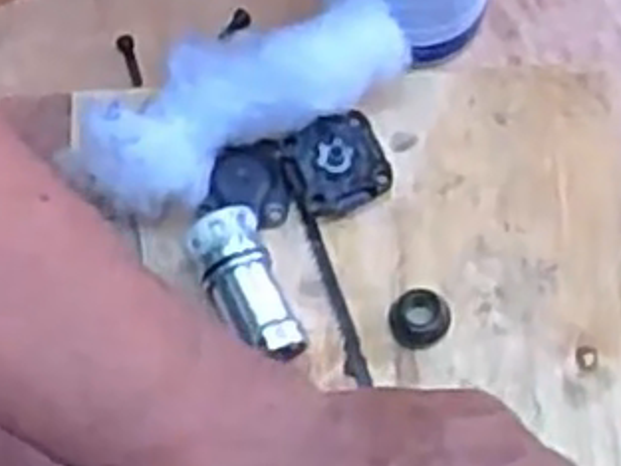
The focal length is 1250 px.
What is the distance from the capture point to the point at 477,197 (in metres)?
0.559

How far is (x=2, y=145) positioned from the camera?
1.059 feet

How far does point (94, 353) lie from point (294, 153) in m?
0.250

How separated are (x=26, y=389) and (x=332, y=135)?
0.263 meters

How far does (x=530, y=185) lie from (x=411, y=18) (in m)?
0.090

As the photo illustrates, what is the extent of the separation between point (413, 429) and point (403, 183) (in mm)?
212

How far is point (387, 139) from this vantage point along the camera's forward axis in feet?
1.866

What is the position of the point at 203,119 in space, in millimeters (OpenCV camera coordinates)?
(-44, -46, 524)

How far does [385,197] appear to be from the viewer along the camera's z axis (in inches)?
21.96

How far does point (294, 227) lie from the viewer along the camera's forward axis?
21.90 inches

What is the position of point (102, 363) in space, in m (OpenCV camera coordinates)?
(-0.054, 0.034, 0.322)

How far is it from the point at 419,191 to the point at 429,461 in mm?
221

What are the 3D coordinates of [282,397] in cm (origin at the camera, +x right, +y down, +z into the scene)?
(-0.8, 4.7, 35.5)

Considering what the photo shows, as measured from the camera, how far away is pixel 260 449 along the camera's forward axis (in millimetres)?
340

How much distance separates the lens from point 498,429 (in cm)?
36.8

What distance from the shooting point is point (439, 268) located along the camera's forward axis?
0.543m

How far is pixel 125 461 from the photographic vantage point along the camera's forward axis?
327 mm
